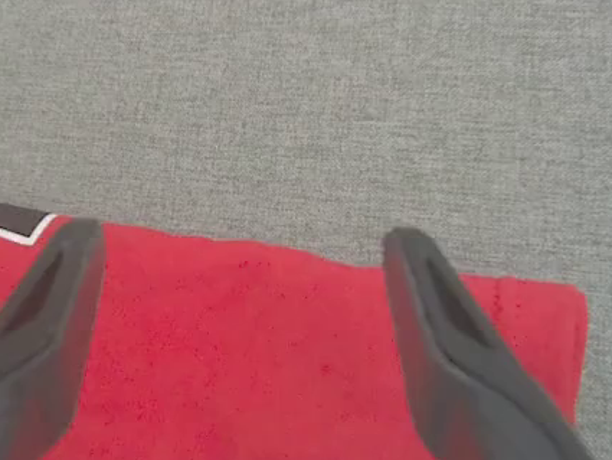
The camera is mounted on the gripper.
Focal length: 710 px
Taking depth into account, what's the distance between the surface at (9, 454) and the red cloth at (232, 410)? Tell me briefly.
The distance of the surface at (9, 454) from the red cloth at (232, 410) is about 11.7 centimetres.

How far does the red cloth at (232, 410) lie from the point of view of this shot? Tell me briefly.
The red cloth at (232, 410) appears at a camera distance of 18.5 centimetres.

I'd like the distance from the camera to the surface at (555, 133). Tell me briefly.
The surface at (555, 133) lies at roughly 20.5 centimetres from the camera.

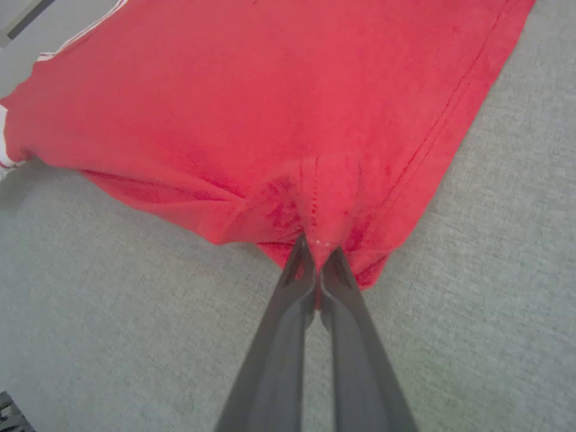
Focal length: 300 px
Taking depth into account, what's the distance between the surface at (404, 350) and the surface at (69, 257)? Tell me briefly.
The distance of the surface at (404, 350) from the surface at (69, 257) is about 23.2 centimetres.

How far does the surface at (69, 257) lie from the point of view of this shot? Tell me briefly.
The surface at (69, 257) appears at a camera distance of 22.3 centimetres.

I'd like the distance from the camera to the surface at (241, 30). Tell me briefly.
The surface at (241, 30) lies at roughly 24.6 centimetres from the camera.

